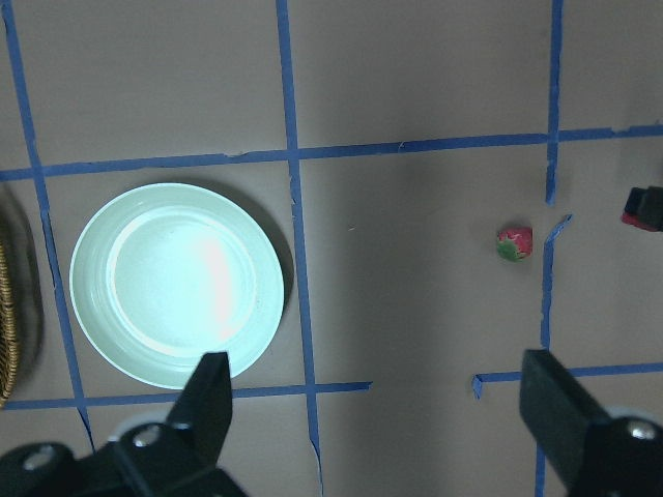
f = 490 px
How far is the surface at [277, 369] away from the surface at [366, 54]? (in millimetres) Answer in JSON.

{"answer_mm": 314}

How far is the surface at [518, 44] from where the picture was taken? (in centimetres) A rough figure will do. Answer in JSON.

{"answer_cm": 43}

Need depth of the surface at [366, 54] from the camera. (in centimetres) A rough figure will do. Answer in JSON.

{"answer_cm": 43}

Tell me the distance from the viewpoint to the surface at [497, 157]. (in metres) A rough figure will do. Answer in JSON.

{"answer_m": 0.45}

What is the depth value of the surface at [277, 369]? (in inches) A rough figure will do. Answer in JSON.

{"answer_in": 19}

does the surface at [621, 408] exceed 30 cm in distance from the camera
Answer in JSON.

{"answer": true}

